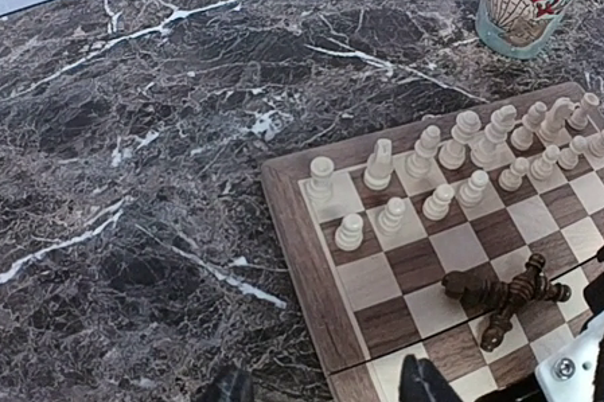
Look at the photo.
Should the end effector go left or right so it's aligned with the board at (377, 307)? Answer in a sentence.
Aligning the TCP with the board at (377, 307) requires a shift to the right.
Give the depth of the board at (377, 307) relative to the camera. Answer in a sentence.
The range from the camera to the board at (377, 307) is 24.9 cm.
